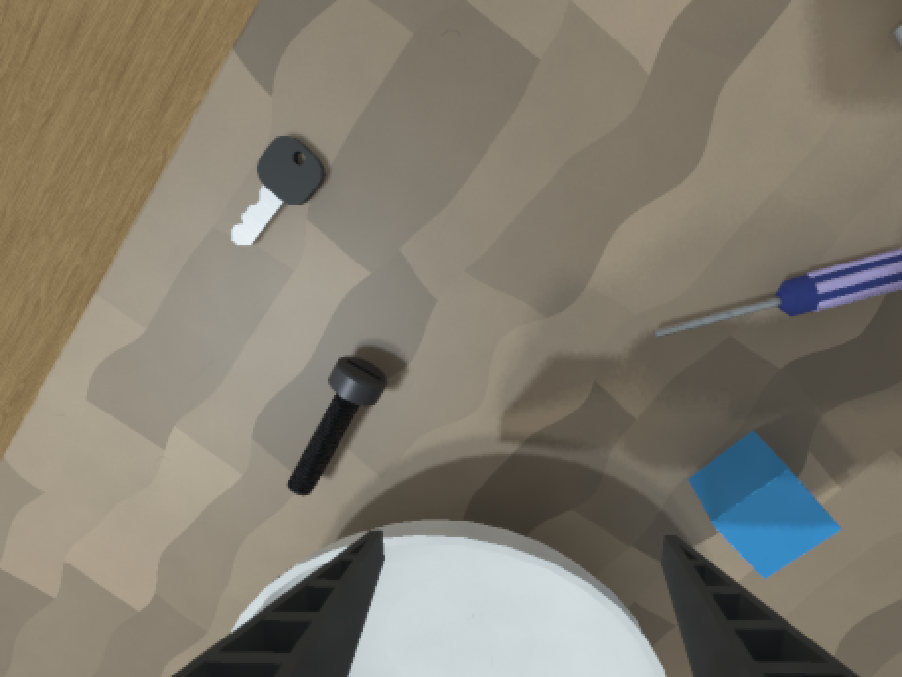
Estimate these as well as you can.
Input: Lining up with the bowl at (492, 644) — what's the left/right and up/down move for the gripper? Tell me briefly.
Output: Roughly 1.3 cm to the left and 9.0 cm down.
Input: The screwdriver is the target. How far do I shift sideways and vertically to align? Reply in plain English.
Output: Needs 9.7 cm to the right and 6.6 cm up to point at the screwdriver.
Input: How much up-down offset separates the bolt from the TCP's approach line in the tool frame? Tell me briefly.
Output: Roughly 3.1 cm up.
Input: Please estimate how far the screwdriver lies ahead of the gripper tips along its pointing axis. Tell me briefly.
Output: 4.5 cm along the approach axis.
Input: how far left or right do the fingers have to go to be in line with the block at (760, 506)
Tell me briefly.
Output: About 7.8 cm to the right.
Input: how far forward along the gripper's pointing direction is the point at (620, 320) relative to the finger tips
Tell me briefly.
Output: About 5.9 cm.
Input: Side offset from my fingertips to the key? Tell me briefly.
Output: That's 8.1 cm to the left.
Input: alignment move for the point at (620, 320)? Tell me briefly.
Output: Shift 3.4 cm to the right and 5.2 cm up.
